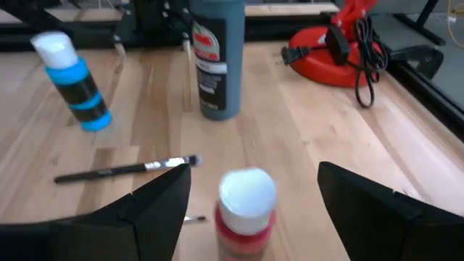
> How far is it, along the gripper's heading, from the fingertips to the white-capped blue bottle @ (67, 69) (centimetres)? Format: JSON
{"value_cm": 12.4}
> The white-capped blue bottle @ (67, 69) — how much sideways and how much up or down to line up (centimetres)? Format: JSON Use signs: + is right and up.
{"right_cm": -16.7, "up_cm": 3.4}
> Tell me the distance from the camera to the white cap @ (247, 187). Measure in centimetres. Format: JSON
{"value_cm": 11.0}
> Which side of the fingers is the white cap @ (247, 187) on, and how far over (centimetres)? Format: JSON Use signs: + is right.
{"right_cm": -0.6}
